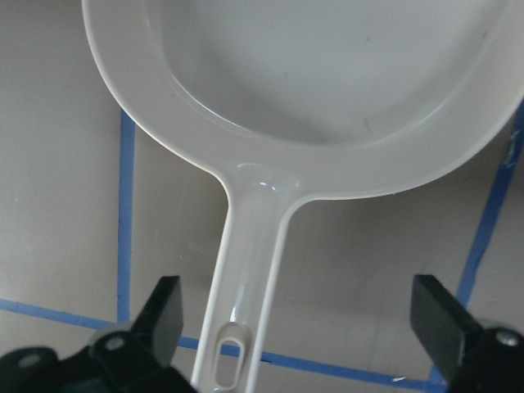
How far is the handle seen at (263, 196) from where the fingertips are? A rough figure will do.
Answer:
7 cm
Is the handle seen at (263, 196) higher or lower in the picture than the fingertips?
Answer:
higher
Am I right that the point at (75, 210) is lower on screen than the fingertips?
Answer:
no
